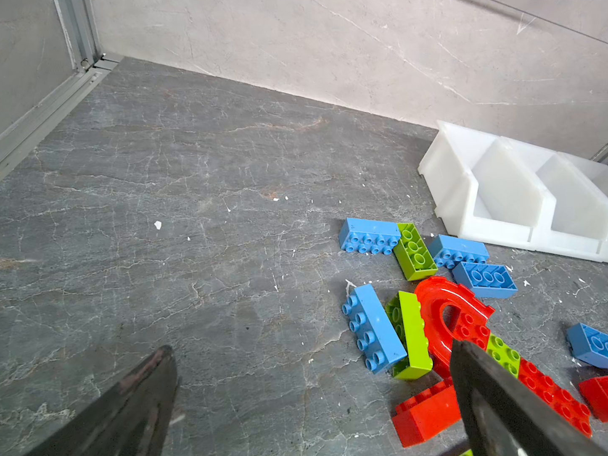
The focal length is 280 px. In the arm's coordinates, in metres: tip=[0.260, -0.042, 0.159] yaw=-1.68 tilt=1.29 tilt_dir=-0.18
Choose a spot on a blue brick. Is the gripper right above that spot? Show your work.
Blue brick: at (378, 343)
Where the gripper would land: (263, 448)
Gap right in the image: about 0.085 m
Gap up in the image: about 0.062 m
Image right, in the arm's axes = (cos(yaw), sin(yaw)) = (cos(-1.68), sin(-1.68)) = (-0.109, -0.994)
Image up, in the arm's axes = (-sin(yaw), cos(yaw)) = (0.994, -0.109)
Move = gap right * image right + gap up * image up = 0.085 * (-0.109, -0.994) + 0.062 * (0.994, -0.109) = (0.052, -0.091) m
Target = tip + move = (0.260, -0.042) + (0.052, -0.091) = (0.312, -0.133) m
Length of the move = sqrt(0.052^2 + (-0.091)^2) = 0.105 m
Lined up (within 0.02 m)? 0.105 >= 0.02, so no
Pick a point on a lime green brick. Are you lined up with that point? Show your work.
Lime green brick: at (403, 307)
Where the gripper would land: (263, 448)
Gap right in the image: about 0.114 m
Gap up in the image: about 0.094 m
Image right, in the arm's axes = (cos(yaw), sin(yaw)) = (cos(-1.68), sin(-1.68)) = (-0.109, -0.994)
Image up, in the arm's axes = (-sin(yaw), cos(yaw)) = (0.994, -0.109)
Move = gap right * image right + gap up * image up = 0.114 * (-0.109, -0.994) + 0.094 * (0.994, -0.109) = (0.081, -0.124) m
Target = tip + move = (0.260, -0.042) + (0.081, -0.124) = (0.341, -0.166) m
Length of the move = sqrt(0.081^2 + (-0.124)^2) = 0.148 m
Lined up (within 0.02 m)? 0.148 >= 0.02, so no
